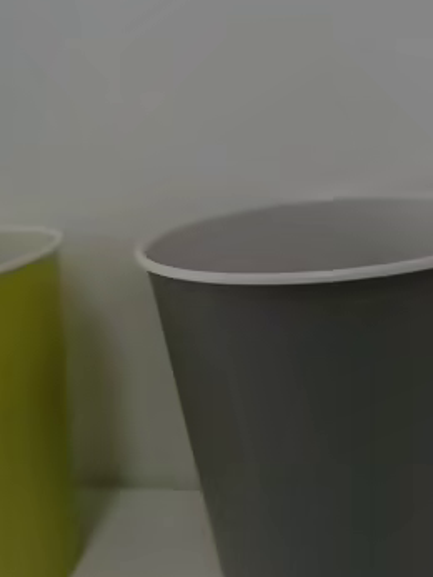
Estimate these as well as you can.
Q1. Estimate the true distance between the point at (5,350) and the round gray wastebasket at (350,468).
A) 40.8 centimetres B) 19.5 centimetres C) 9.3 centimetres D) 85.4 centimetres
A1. B

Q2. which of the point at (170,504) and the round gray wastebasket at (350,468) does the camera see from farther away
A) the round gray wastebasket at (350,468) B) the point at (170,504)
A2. B

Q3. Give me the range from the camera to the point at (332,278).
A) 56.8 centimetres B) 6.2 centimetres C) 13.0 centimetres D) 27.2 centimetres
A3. D

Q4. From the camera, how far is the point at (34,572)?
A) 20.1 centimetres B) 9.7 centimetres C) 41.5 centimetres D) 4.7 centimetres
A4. C

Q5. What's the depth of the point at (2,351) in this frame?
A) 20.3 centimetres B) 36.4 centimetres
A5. B

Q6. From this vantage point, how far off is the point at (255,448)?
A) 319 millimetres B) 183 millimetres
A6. A

